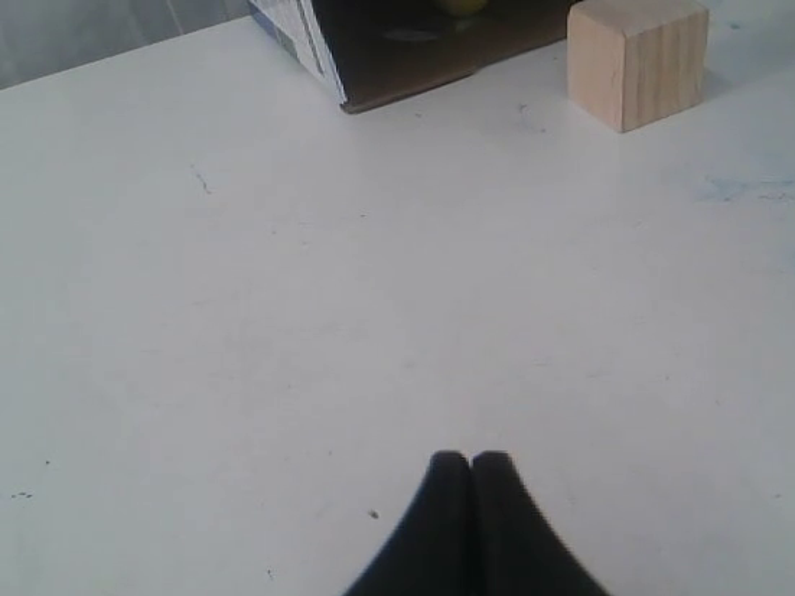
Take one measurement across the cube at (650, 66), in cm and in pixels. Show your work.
Actual span ~ 8.5 cm
Edge pixels: (567, 66), (704, 66)
Span in pixels = 704 - 567 = 137 px
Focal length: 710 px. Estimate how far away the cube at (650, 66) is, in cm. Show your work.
Distance from the camera = focal length * actual span / span in pixels = 710 * 8.5 / 137 = 44.1 cm
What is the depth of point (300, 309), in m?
0.35
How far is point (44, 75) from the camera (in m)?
0.64
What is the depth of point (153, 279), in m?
0.39
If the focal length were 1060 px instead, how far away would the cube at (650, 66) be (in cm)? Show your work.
Distance from the camera = focal length * actual span / span in pixels = 1060 * 8.5 / 137 = 65.8 cm
